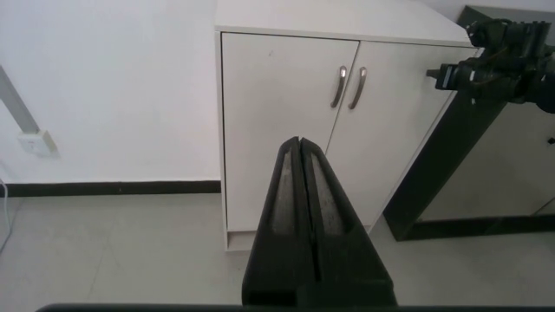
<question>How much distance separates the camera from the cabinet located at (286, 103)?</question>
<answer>Roughly 21.6 in</answer>
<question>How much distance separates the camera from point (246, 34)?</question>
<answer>Roughly 17.6 in</answer>
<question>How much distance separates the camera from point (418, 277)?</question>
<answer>Roughly 38.3 in</answer>
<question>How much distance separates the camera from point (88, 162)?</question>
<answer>Roughly 37.2 in</answer>
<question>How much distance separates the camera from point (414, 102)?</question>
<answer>Roughly 23.5 in</answer>
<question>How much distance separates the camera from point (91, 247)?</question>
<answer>Roughly 36.1 in</answer>
